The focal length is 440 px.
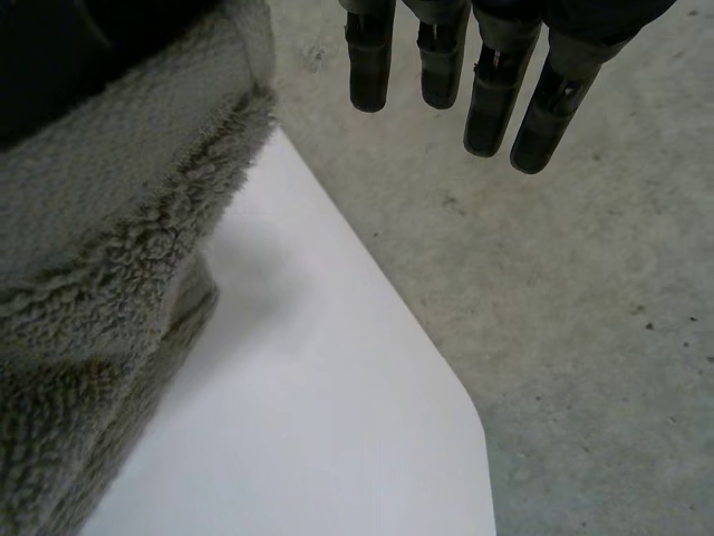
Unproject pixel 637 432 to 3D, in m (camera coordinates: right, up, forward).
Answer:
(0.341, -0.201, 0.521)

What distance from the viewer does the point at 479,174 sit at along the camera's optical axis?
1.615 ft

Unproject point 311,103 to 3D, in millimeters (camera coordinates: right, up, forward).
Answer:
(-49, 192, 525)

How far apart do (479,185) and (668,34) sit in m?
0.22

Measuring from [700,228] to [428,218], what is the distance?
27.5 centimetres

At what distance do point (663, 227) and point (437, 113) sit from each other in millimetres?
264

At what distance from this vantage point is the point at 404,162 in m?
0.51

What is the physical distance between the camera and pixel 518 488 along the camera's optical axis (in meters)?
0.59

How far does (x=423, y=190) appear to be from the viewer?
51.6 centimetres

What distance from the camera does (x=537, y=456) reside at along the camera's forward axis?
569 mm

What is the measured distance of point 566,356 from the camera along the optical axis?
0.52m

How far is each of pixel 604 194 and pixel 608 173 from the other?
0.02 metres

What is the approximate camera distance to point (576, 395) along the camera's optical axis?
531 mm

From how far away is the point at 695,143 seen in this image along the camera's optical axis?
1.389 ft

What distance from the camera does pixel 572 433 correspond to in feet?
1.79

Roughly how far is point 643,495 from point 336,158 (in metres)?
0.56

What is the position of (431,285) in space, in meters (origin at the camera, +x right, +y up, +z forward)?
(0.097, -0.026, 0.545)

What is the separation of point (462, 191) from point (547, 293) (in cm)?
15.3
